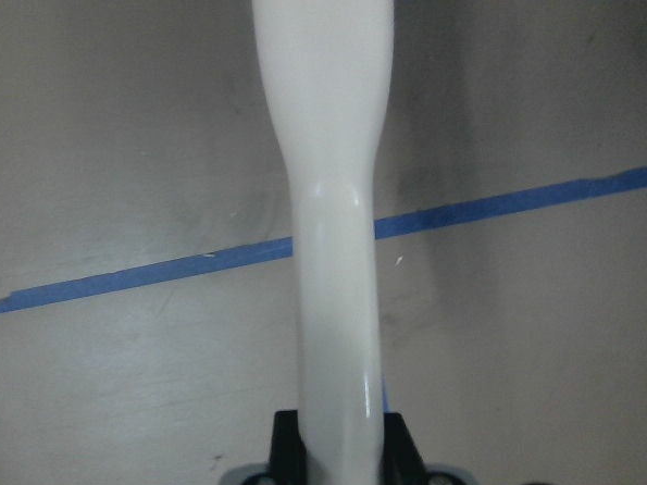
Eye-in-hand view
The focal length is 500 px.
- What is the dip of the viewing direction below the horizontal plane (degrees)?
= 77
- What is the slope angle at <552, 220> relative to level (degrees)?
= 0
